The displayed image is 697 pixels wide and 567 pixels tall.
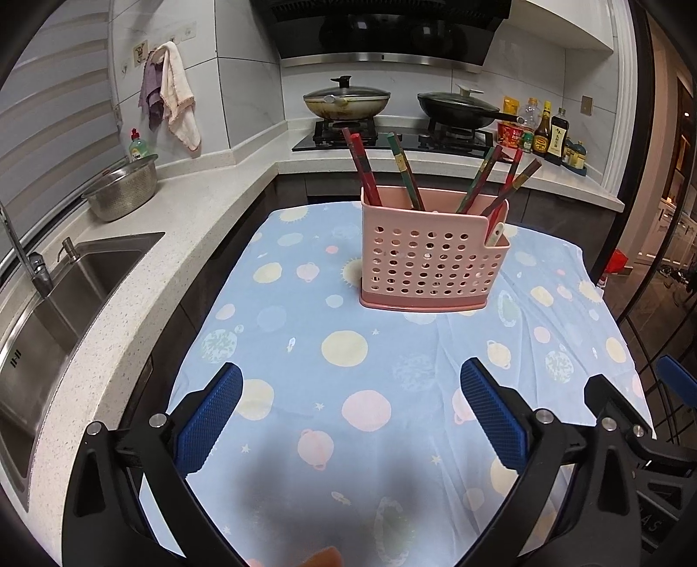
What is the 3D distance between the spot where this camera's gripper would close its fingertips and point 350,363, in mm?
172

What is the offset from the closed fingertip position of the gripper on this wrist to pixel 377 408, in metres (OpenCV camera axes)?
(0.029, 0.093, 0.122)

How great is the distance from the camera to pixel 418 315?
34.6 cm

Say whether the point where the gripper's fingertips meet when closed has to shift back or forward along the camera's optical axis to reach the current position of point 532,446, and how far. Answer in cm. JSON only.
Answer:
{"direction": "back", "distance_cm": 7.9}

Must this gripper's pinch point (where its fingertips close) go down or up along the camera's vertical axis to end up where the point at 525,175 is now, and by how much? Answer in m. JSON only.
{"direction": "up", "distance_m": 0.135}

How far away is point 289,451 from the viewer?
217 mm

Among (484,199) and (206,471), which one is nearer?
(206,471)

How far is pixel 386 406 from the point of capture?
253 mm

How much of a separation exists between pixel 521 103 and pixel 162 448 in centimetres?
156.6

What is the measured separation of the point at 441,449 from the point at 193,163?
0.93 m

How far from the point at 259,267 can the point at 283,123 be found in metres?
0.98

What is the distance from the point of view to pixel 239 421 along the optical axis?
23.8 centimetres

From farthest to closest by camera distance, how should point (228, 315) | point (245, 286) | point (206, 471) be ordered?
1. point (245, 286)
2. point (228, 315)
3. point (206, 471)

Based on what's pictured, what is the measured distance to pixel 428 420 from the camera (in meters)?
0.24

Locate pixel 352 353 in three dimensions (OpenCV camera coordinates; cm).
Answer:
(0.4, 8.2, 30.3)

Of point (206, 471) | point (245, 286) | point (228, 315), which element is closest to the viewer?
point (206, 471)

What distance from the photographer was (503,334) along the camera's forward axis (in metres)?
0.31

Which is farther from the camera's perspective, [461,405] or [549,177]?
[549,177]

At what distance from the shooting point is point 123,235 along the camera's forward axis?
44.4 cm

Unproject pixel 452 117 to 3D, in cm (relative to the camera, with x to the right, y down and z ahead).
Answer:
(36.4, -58.5, 76.5)

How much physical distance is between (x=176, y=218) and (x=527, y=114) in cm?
144.0

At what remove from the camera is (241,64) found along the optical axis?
611mm

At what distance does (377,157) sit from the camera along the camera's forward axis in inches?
27.14

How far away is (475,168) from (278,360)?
0.71m

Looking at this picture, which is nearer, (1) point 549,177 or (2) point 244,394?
(2) point 244,394

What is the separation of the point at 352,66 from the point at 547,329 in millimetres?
1245

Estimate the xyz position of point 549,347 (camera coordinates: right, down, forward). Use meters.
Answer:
(0.276, 0.089, 0.286)
